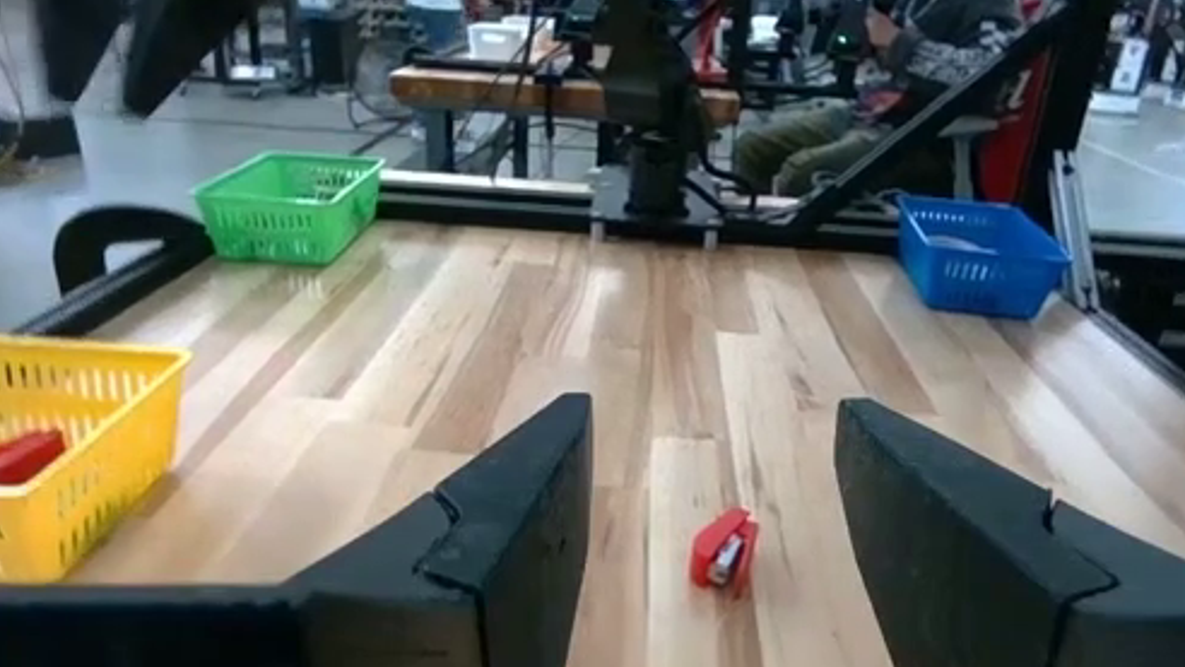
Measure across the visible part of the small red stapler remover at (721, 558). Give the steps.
Real size ≈ 3.3 cm
Edges: (717, 585), (730, 511)
Size in pixels = √((730 - 717)² + (585 - 511)²) = 75 px
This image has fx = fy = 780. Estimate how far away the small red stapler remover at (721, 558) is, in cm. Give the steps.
Distance = focal length × real size / size in pixels = 780 × 3.3 / 75 = 34.3 cm
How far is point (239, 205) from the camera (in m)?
0.607
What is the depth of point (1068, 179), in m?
0.725
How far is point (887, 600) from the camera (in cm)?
9.0
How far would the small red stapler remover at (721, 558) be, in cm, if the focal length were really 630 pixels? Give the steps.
Distance = focal length × real size / size in pixels = 630 × 3.3 / 75 = 27.7 cm
